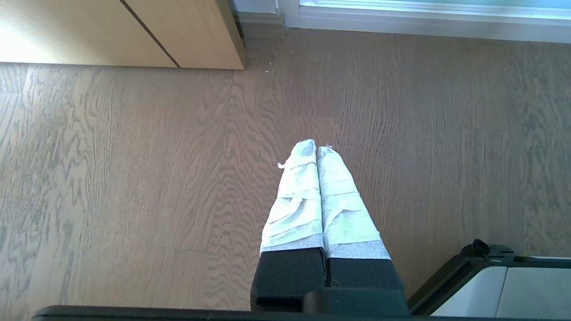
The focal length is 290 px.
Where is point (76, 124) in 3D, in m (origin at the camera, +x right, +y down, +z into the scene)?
(-0.500, -0.095, 0.693)

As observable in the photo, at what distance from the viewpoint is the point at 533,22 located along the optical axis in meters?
0.634

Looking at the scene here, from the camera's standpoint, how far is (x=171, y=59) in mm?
651

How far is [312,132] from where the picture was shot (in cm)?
66.6

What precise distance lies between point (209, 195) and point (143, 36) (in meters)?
0.348

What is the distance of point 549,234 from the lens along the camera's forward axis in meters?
0.606

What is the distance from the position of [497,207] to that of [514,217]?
0.038 m

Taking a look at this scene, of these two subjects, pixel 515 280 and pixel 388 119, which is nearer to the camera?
pixel 515 280

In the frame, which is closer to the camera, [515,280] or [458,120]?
[515,280]

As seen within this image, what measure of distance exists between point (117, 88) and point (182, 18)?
309mm

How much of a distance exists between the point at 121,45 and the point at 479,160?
0.805 m

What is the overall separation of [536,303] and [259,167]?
1.639 ft

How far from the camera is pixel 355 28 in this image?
0.697m

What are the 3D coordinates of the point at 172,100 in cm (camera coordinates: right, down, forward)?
(-26.8, -15.2, 69.3)

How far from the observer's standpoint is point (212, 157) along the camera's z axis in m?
0.665

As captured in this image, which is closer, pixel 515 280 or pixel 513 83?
pixel 515 280

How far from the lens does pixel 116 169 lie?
2.200ft

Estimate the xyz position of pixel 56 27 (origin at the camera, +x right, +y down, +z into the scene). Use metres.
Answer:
(-0.438, -0.262, 0.559)

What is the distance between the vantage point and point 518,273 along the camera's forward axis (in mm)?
357

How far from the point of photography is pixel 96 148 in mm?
681

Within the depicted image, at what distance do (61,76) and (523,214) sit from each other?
1.109 metres
